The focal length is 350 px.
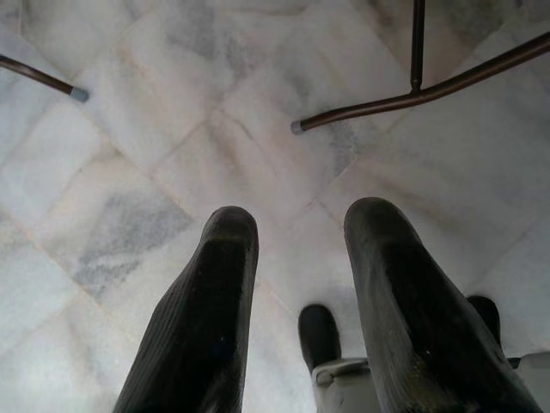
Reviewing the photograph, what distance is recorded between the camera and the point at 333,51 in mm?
731

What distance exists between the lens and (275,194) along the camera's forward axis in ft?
2.288

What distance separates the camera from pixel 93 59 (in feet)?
2.495

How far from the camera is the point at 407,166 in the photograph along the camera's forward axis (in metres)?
0.693

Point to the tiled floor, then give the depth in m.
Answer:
(171, 129), 0.724 m

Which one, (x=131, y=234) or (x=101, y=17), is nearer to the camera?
(x=131, y=234)

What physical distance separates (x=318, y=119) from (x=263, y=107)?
0.426 ft

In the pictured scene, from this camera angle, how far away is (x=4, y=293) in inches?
27.45

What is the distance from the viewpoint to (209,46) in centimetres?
74.6

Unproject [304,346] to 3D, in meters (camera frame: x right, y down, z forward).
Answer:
(0.044, 0.244, 0.623)

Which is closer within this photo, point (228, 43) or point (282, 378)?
point (282, 378)

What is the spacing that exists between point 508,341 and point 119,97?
0.912 m

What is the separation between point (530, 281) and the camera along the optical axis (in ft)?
2.162

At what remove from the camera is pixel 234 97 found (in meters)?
0.727

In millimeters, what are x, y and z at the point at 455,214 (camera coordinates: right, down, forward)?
(342, 10, 679)

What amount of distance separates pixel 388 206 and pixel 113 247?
0.700 metres

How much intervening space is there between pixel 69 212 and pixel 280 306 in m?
0.472
